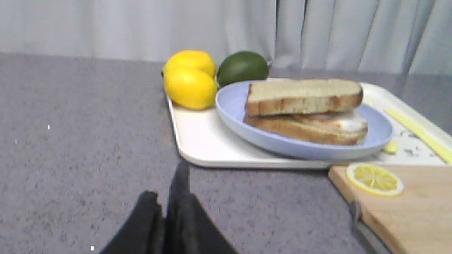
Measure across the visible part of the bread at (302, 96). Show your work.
Real span ≈ 13.7 cm
Opposite edges: (247, 99), (362, 93)
Span in pixels = sqrt((362 - 247)^2 + (99 - 93)^2) = 115 px
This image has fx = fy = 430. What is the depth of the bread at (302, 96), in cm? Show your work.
Depth = focal length * real span / span in pixels = 430 * 13.7 / 115 = 51.2 cm
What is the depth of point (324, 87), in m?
0.56
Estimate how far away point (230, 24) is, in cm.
79.6
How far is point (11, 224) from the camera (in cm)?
37.6
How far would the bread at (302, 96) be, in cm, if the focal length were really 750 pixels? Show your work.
Depth = focal length * real span / span in pixels = 750 * 13.7 / 115 = 89.3 cm
